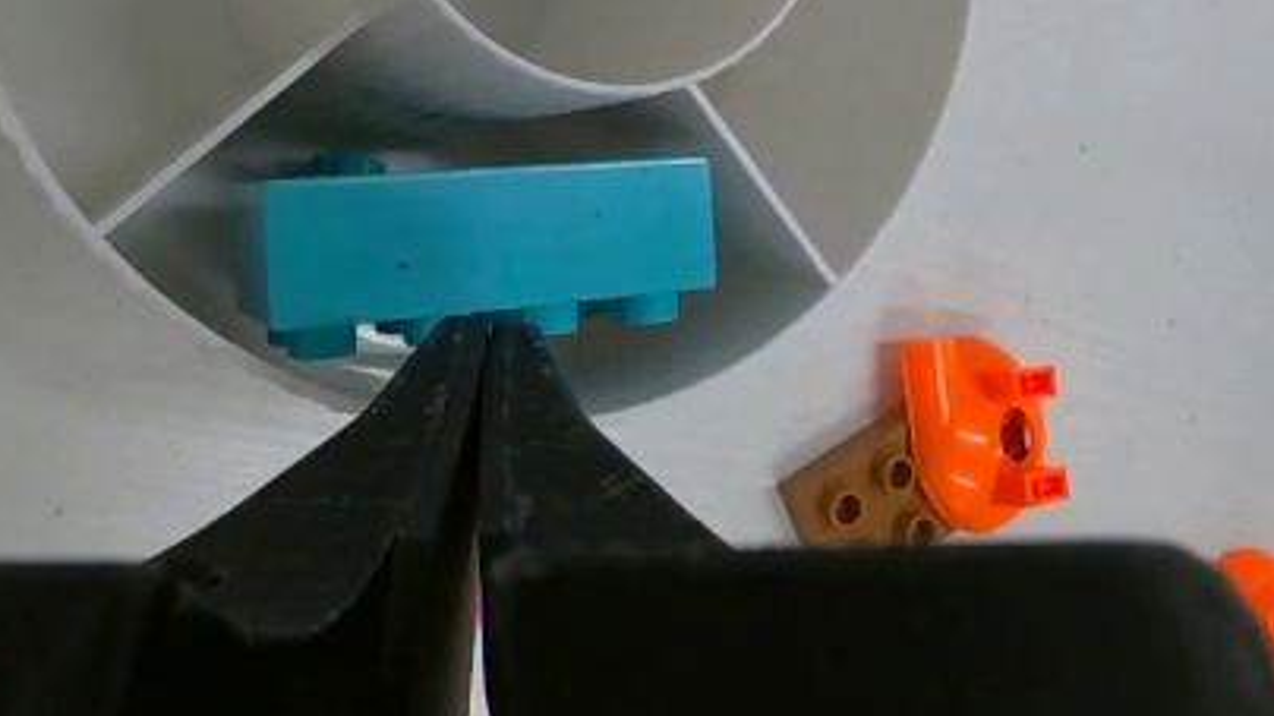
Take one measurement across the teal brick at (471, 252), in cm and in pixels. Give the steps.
Real size ≈ 6.5 cm
Edges: (248, 264), (718, 239)
Size in pixels = √((718 - 248)² + (264 - 239)²) = 471 px
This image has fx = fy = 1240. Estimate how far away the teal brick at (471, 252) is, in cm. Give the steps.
Distance from the camera = focal length · real size / size in pixels = 1240 · 6.5 / 471 = 17.1 cm
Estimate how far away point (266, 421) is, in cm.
24.4
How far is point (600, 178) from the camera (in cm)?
17.0
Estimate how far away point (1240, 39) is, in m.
0.346
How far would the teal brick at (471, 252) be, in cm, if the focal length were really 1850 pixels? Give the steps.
Distance from the camera = focal length · real size / size in pixels = 1850 · 6.5 / 471 = 25.5 cm
